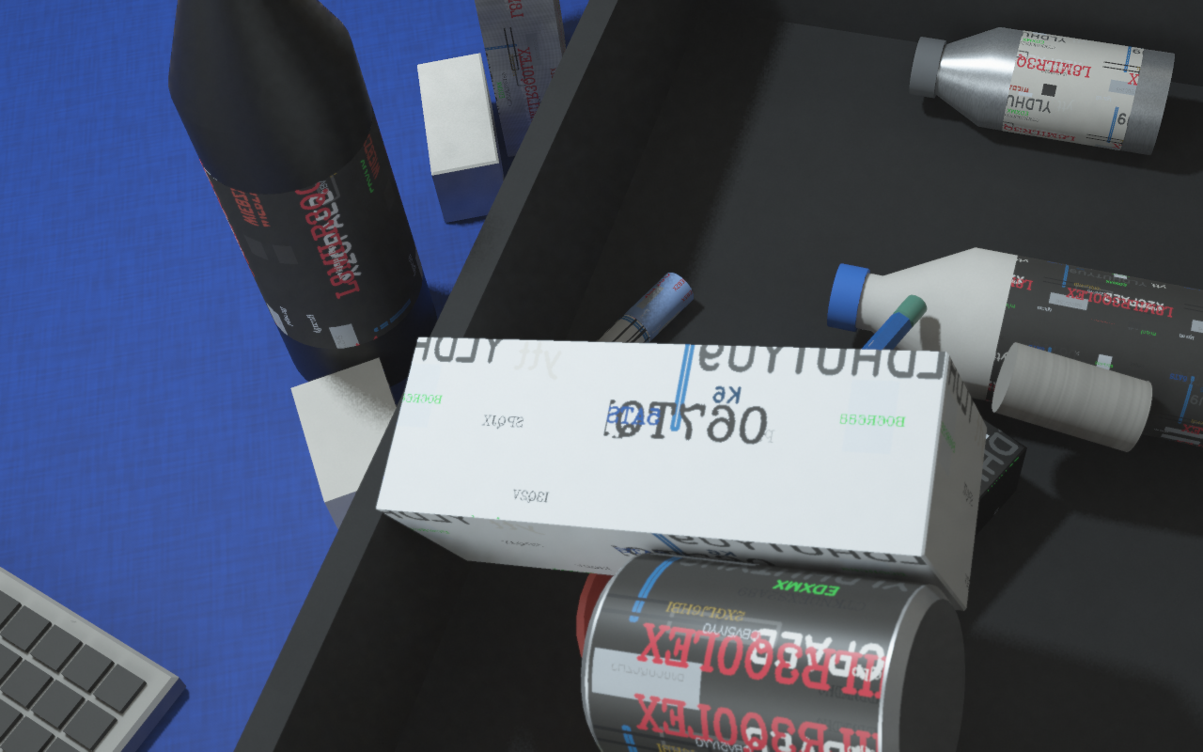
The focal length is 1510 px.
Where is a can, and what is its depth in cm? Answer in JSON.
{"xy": [770, 661], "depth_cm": 46.7}
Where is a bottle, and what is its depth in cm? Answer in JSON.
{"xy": [1049, 86], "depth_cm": 75.2}
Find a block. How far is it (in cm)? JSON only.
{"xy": [460, 136], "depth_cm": 78.1}
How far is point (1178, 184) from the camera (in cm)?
76.5
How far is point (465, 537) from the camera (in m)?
0.575
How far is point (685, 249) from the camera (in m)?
0.772
